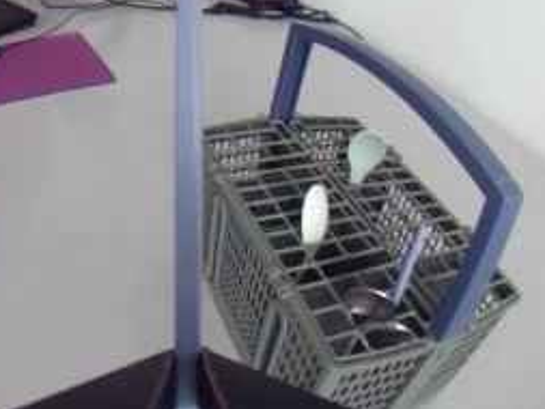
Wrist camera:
Q: Find the distance between the white spoon located at (315, 212) and the camera. Reply in plain English.
A: The depth is 0.275 m.
Q: Which object lies further away from the lens, the metal spoon located at (367, 304) or the surface at (235, 203)? Reply in plain English.
A: The surface at (235, 203) sits farther back.
Q: Say the depth of the surface at (459, 35). Reply in plain English.
A: Roughly 0.820 m from the viewpoint.
Q: Depth reading at the surface at (528, 67)? Reply in plain English.
A: Estimated at 0.716 m.
Q: I'd like the distance from the camera to the pale green spoon located at (362, 151). Reply in plain English.
A: It's 0.316 m away.
Q: The surface at (54, 315) vs the surface at (371, 293): is the first one nearer the camera? Answer yes or no.
A: no
Q: Looking at this photo, what's the depth of the surface at (158, 315)? Reply in plain English.
A: 0.369 m from the camera.
Q: From this vantage point, how far off is the surface at (449, 343)? Reply in plain English.
A: Somewhere near 0.248 m.
